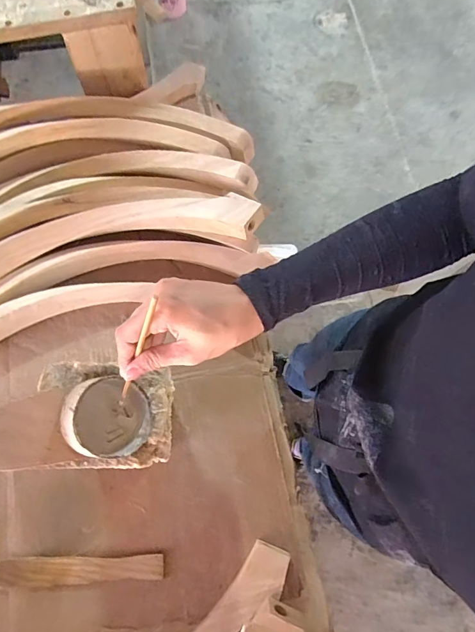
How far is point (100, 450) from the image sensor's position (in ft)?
1.40

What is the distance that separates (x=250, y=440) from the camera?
0.60 metres

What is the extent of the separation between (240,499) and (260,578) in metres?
0.10

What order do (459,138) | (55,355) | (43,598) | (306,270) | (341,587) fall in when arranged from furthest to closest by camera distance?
(459,138)
(341,587)
(55,355)
(43,598)
(306,270)

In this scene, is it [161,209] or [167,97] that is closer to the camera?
[161,209]

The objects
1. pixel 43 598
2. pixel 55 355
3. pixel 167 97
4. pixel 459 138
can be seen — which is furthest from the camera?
pixel 459 138

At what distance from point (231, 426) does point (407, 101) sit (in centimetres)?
171.7

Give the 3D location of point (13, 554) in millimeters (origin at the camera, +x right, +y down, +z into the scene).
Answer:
(-295, 313, 513)

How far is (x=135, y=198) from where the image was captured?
2.041 feet

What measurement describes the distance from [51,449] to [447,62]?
216.1 cm

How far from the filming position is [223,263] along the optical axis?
646mm

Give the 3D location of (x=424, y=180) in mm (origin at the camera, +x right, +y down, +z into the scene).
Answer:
(723, -529, 1666)

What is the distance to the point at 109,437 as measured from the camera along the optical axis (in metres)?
0.43

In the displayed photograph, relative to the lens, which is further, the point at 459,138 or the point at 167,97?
the point at 459,138

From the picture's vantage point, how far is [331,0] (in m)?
1.87

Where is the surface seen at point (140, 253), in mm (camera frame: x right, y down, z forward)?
(-156, -99, 632)

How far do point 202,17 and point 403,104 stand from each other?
94.2cm

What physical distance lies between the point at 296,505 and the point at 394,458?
0.30 metres

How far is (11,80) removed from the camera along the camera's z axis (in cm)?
156.0

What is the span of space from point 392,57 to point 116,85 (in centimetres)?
157.1

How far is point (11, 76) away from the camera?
1551mm

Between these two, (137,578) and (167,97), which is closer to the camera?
(137,578)

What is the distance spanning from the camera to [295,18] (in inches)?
72.14
